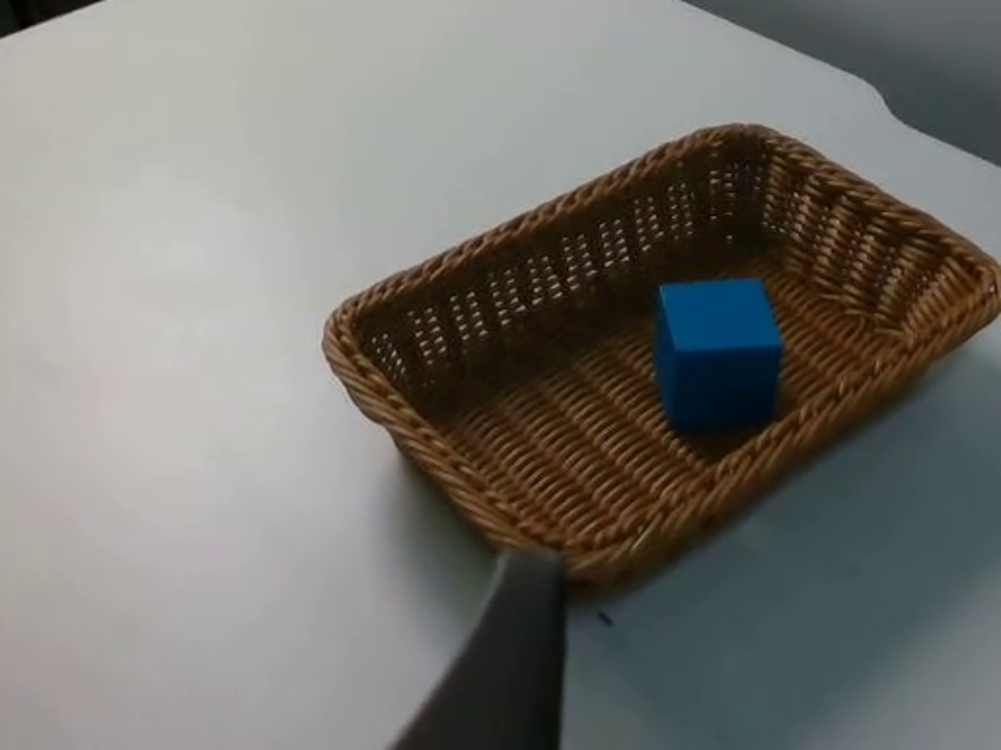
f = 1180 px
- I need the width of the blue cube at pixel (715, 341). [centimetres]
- 6.2 cm
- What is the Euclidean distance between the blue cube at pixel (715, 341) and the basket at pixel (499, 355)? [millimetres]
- 119 mm
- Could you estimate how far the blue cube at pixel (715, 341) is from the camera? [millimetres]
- 536 mm
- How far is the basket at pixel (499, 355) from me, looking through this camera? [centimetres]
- 59.9 cm
